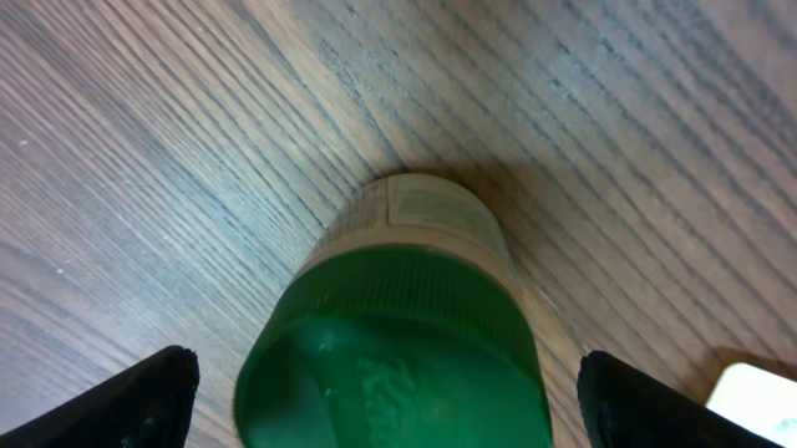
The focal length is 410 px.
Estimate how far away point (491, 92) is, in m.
0.134
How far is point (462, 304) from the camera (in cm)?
7.5
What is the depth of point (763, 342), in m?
0.156
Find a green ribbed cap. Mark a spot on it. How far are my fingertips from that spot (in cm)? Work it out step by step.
Where the fingertips would meet: at (394, 370), depth ≈ 9.5 cm
Green ribbed cap: at (391, 362), depth ≈ 7.3 cm
Ahead = object depth − fingertip depth = 7.3 − 9.5 = -2.2 cm
Right of the fingertips ≈ 0.0 cm
Down from the fingertips ≈ -0.9 cm
Straight-line distance = √(ahead² + right² + down²) = √((-2.2)² + 0.0² + (-0.9)²) = 2.4 cm
